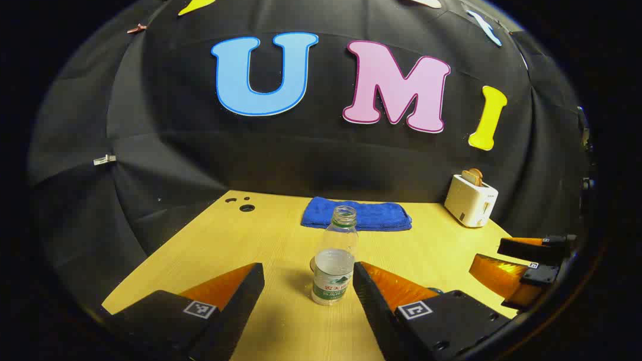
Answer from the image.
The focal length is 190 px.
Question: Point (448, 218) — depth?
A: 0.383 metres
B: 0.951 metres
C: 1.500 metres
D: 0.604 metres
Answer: D

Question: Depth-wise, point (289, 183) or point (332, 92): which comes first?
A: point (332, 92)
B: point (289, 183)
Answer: A

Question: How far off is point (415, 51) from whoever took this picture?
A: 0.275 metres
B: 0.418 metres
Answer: B

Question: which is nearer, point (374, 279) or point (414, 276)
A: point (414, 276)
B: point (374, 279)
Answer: B

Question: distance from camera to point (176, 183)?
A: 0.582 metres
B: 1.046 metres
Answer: A

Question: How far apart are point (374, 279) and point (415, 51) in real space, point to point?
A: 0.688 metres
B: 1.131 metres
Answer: A

